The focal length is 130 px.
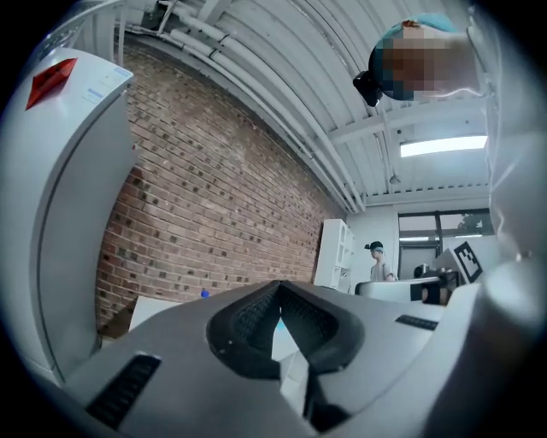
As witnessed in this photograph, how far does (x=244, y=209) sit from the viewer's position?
1.044m

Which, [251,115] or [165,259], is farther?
[251,115]

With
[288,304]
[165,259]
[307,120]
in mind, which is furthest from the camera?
[307,120]

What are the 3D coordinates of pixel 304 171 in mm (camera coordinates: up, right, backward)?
(658, 404, -1693)

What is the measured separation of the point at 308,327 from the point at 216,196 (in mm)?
957

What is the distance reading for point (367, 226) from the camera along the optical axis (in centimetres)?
245.6

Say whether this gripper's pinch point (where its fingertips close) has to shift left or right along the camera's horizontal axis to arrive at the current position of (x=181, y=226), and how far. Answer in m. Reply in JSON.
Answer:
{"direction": "left", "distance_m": 0.601}

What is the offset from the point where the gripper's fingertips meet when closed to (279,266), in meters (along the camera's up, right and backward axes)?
(-0.438, 0.040, -1.184)

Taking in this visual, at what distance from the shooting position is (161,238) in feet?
2.057

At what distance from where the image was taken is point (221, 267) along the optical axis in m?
0.883

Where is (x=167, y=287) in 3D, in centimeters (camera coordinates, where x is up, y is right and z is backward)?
(-42.5, -67.7, -61.3)

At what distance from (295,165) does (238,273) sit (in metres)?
1.369

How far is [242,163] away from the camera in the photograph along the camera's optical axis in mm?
1037

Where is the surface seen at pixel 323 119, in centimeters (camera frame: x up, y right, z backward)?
(128.5, 61.8, -135.9)

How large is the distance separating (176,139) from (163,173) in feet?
0.847

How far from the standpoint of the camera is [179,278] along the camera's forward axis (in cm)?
67.3

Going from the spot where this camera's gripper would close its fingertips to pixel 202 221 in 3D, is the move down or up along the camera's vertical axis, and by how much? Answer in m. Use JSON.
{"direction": "up", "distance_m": 0.041}

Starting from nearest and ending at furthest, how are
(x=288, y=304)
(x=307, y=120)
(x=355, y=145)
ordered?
(x=288, y=304) → (x=307, y=120) → (x=355, y=145)

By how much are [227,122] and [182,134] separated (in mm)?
416

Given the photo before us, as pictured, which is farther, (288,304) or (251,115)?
(251,115)

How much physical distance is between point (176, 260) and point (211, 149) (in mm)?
821

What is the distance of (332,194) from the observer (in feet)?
7.543

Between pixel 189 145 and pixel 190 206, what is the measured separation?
44.3cm

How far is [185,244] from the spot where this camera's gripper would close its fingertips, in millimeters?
855

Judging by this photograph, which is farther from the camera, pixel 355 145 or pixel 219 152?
pixel 355 145

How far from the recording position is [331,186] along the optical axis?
213.2cm

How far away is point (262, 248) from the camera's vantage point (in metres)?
1.153
